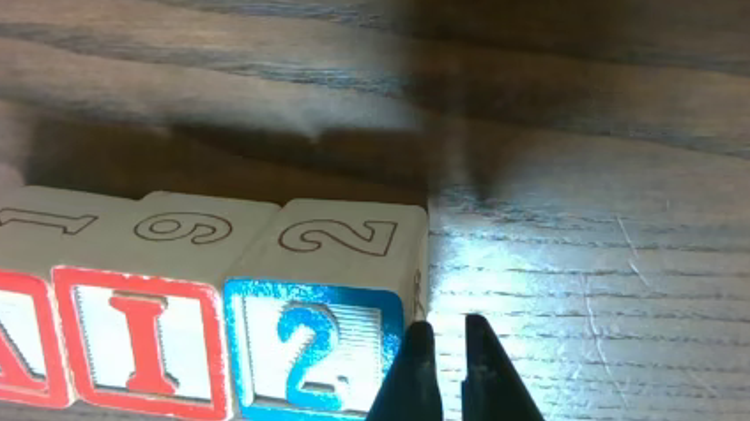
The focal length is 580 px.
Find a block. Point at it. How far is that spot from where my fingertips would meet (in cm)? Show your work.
Where the fingertips would meet: pixel (433, 370), depth ≈ 9.5 cm
Block: pixel (324, 287), depth ≈ 9.1 cm
Ahead = object depth − fingertip depth = 9.1 − 9.5 = -0.4 cm
Right of the fingertips ≈ -1.7 cm
Down from the fingertips ≈ -1.5 cm
Distance = √(ahead² + right² + down²) = √((-0.4)² + (-1.7)² + (-1.5)²) = 2.3 cm
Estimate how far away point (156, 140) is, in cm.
11.7
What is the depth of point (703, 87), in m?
0.10
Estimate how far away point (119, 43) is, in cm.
11.0
